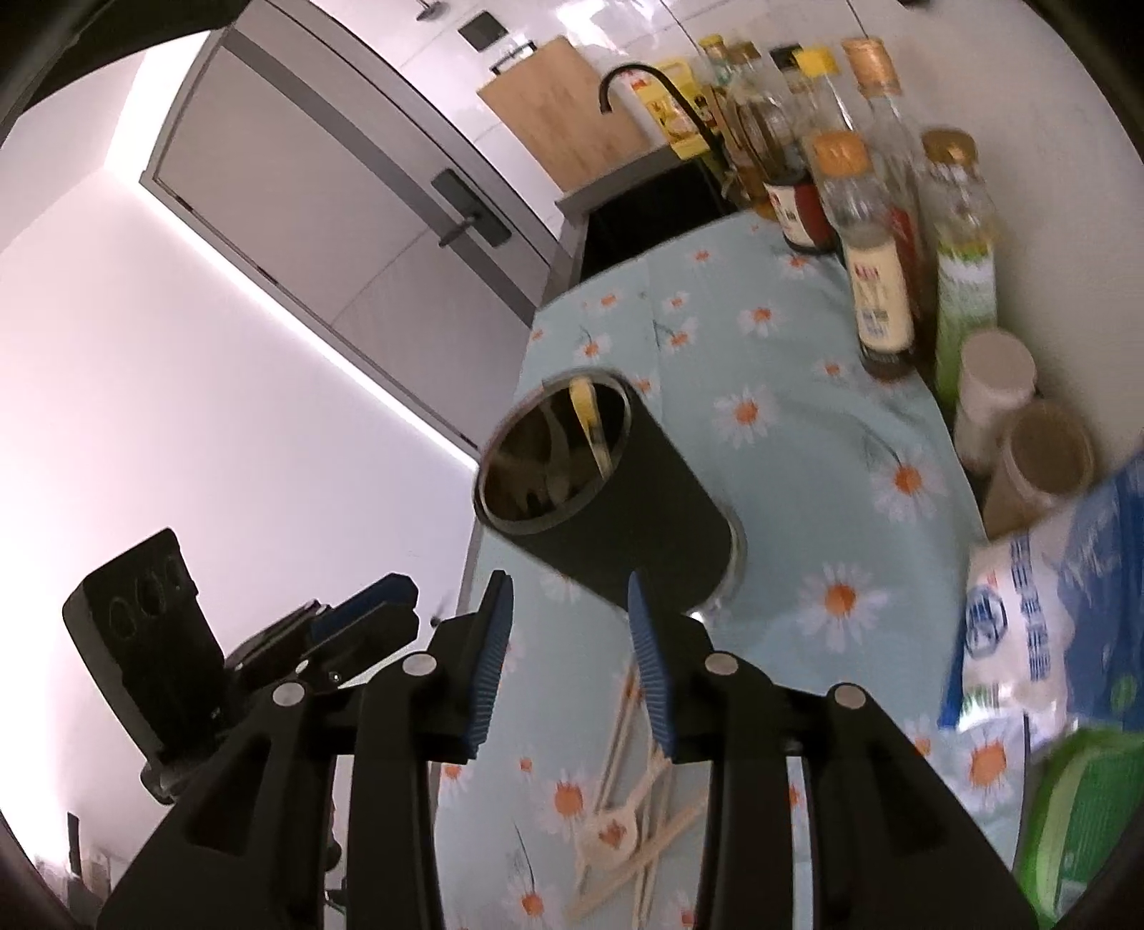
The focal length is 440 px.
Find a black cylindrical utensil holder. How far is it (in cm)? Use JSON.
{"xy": [615, 514], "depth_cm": 20.3}
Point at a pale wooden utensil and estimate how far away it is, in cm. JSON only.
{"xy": [590, 414], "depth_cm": 25.0}
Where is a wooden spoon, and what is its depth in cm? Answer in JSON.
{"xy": [615, 830], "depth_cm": 22.9}
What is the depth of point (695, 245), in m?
0.557
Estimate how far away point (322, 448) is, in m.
1.401
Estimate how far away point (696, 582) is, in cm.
26.8
